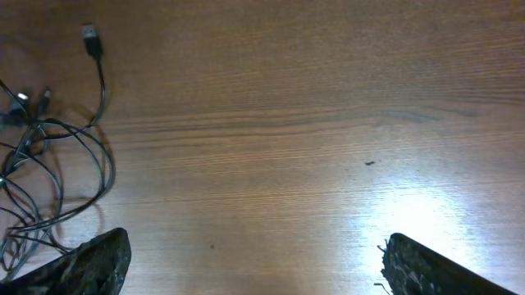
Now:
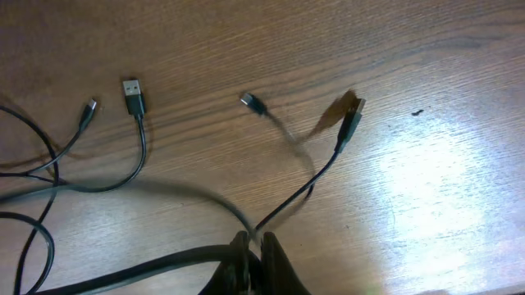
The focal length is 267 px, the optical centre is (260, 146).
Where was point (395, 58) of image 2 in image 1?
[356, 117]
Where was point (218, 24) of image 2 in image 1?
[227, 64]
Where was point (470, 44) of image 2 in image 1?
[414, 118]
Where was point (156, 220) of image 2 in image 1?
[139, 209]
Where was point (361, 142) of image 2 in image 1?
[321, 177]
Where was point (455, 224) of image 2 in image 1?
hidden
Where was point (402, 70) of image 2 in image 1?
[360, 127]
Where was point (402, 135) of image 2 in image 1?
[356, 179]
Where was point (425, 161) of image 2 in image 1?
[372, 205]
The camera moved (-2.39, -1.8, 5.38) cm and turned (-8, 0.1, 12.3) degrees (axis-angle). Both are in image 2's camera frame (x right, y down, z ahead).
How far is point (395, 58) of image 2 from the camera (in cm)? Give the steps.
Match in image 1: (356, 117)
Lens distortion: small
Corrected for the turn = (356, 117) rotated by (8, -0.1, -12.3) degrees = (346, 58)
Parallax in x = 346 − 395 = -49 px
Pixels from centre = 346 − 260 = 86 px
Depth = (focal length × move right − pixels from centre × move ahead) / parallax = (267 × (-2.39) − 86 × 5.38) / (-49) = (-638.13 − 462.68) / (-49) = -1100.81 / (-49) = 22.5 cm
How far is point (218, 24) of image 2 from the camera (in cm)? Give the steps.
Match in image 1: (227, 64)
Lens distortion: small
Corrected for the turn = (227, 64) rotated by (8, -0.1, -12.3) degrees = (203, 31)
Parallax in x = 203 − 218 = -15 px
Pixels from centre = 203 − 260 = -57 px
Depth = (focal length × move right − pixels from centre × move ahead) / parallax = (267 × (-2.39) − (-57) × 5.38) / (-15) = (-638.13 − (-306.66)) / (-15) = -331.47 / (-15) = 22.1 cm
